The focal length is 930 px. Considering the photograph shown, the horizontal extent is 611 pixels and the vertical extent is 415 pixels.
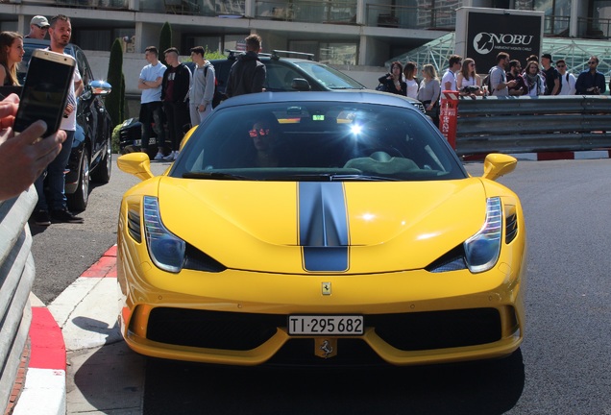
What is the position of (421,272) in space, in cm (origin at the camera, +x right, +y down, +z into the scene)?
(51, 29, 411)

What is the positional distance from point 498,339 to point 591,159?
44.8 ft

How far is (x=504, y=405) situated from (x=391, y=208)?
109 cm

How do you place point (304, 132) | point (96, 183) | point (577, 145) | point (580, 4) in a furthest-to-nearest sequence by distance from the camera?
point (580, 4) → point (577, 145) → point (96, 183) → point (304, 132)

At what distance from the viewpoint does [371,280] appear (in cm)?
403

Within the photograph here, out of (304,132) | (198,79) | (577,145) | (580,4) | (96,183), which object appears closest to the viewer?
(304,132)

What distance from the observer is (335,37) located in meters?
45.8

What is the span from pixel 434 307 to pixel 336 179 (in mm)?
1239

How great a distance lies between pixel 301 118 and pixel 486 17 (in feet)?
51.2

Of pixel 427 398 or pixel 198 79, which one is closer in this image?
pixel 427 398

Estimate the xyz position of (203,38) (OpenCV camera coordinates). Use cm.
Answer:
(-515, -848, 4669)

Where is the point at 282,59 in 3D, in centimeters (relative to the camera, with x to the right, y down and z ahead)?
(-37, -243, 1516)

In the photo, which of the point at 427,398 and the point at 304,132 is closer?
the point at 427,398

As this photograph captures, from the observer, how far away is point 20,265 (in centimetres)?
396

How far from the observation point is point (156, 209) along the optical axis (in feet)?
15.0

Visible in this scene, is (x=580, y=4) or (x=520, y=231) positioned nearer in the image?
(x=520, y=231)

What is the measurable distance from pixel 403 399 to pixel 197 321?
0.98 m

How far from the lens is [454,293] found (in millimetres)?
4039

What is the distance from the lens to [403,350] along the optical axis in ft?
13.4

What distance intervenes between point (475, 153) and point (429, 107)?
46.4 inches

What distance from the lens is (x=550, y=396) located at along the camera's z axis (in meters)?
4.16

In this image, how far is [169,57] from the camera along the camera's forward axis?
1490 cm

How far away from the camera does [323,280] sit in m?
4.02
